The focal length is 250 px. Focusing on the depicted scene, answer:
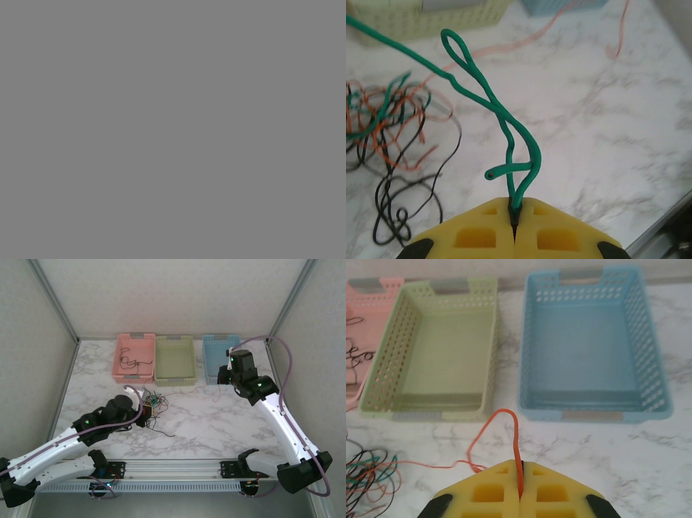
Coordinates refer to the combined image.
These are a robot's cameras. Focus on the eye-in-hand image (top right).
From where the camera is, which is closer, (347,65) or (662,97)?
(347,65)

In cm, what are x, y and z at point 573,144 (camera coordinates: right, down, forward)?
(8.0, 2.1, 37.3)

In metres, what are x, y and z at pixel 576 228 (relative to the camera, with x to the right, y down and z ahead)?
(0.016, 0.028, 0.071)

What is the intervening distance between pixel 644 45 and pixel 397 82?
48.8 centimetres

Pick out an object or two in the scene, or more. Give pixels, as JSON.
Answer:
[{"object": "green cable", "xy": [502, 118]}]

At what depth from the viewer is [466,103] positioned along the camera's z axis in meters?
0.328

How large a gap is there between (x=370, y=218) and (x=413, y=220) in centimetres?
4.1

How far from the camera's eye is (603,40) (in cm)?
48.8

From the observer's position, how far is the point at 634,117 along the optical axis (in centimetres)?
44.5

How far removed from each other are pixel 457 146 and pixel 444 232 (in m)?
0.241

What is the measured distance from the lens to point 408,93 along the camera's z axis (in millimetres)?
300

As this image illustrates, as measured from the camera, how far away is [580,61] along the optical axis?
44.1cm

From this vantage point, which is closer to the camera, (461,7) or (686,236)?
(461,7)

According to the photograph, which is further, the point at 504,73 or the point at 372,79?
the point at 504,73

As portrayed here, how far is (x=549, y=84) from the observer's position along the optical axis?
1.294 feet

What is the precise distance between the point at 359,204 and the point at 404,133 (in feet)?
0.281

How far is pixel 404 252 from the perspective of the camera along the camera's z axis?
0.059 m

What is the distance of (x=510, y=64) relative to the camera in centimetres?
37.9
